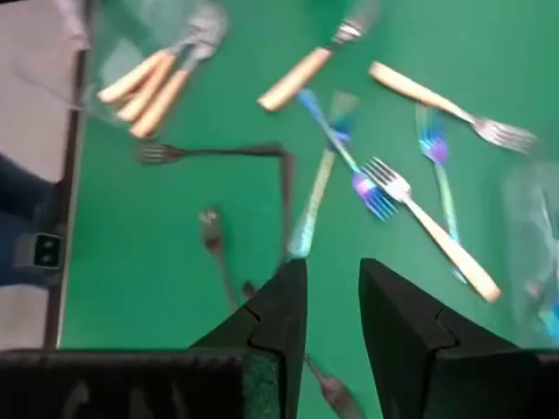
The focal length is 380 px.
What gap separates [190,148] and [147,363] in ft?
1.655

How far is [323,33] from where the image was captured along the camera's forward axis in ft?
1.694

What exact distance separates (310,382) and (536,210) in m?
0.321

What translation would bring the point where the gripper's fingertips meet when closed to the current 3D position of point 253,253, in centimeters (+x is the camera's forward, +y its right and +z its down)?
(36.1, -4.6, 3.5)

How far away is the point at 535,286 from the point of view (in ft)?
1.306

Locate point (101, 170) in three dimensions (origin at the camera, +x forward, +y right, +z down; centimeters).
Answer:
(54.1, -25.1, -5.5)

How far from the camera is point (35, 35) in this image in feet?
2.046

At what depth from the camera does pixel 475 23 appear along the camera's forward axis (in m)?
0.479

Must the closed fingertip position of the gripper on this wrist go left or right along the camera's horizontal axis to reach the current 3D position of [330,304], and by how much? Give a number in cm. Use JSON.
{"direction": "right", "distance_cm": 4.5}

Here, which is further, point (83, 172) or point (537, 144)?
point (83, 172)

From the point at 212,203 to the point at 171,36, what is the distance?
0.263 meters

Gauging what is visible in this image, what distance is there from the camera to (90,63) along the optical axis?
58.5 centimetres

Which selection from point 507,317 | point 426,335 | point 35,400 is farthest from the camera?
point 507,317

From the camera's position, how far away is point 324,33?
0.516 m

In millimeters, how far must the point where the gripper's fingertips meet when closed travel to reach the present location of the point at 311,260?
348

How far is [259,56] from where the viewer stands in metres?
0.529

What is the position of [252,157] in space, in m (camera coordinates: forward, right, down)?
(0.498, -0.036, -0.068)

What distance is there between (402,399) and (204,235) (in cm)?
42.1

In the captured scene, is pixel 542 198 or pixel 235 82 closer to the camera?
pixel 542 198

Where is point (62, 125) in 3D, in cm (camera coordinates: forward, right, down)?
(58.6, -33.2, -12.9)

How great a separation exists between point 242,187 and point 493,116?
1.052 feet

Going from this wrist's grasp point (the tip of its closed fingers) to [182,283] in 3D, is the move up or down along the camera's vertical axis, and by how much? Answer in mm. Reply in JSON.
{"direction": "down", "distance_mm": 74}

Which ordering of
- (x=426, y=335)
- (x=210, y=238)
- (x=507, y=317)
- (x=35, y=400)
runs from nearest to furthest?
(x=35, y=400) < (x=426, y=335) < (x=507, y=317) < (x=210, y=238)

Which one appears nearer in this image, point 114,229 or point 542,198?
point 542,198

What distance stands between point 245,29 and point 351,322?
1.393 ft

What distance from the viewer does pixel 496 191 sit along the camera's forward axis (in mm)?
429

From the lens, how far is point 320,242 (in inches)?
17.94
